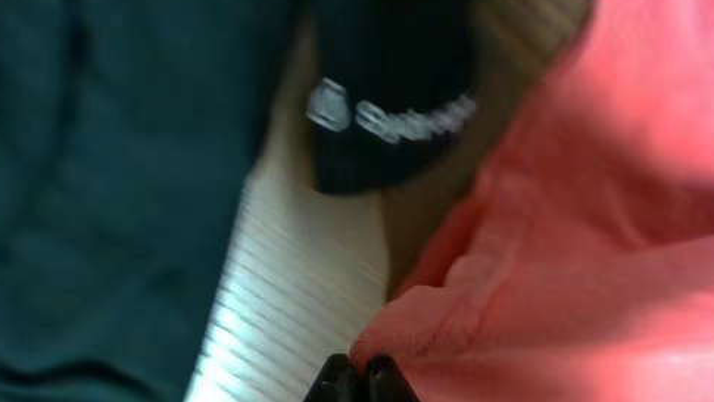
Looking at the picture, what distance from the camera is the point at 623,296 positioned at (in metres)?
0.221

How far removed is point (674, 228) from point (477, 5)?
141mm

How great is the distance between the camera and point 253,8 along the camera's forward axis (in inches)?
6.52

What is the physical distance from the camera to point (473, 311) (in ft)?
0.673

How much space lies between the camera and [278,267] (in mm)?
194

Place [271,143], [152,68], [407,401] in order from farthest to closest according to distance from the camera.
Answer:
[271,143] > [152,68] > [407,401]

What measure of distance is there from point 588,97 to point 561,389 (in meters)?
0.134

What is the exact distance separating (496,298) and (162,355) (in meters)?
0.140

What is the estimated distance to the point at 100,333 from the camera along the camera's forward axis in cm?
18.1

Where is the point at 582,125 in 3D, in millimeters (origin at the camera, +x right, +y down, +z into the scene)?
(99, -33, 210)

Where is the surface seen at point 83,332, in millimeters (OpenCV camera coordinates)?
(-104, 50, 180)

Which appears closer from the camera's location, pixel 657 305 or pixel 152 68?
pixel 152 68

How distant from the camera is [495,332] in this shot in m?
0.209

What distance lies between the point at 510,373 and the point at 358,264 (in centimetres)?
8.7

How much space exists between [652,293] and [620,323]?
0.021 meters

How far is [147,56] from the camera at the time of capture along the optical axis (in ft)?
0.540

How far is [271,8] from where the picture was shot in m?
0.166

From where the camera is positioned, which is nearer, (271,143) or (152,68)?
(152,68)

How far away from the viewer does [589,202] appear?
21.5 centimetres

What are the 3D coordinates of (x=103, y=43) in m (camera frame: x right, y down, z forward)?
(-0.087, -0.054, 0.164)

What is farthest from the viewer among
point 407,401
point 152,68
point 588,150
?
point 588,150

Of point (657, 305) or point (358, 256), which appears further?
point (657, 305)
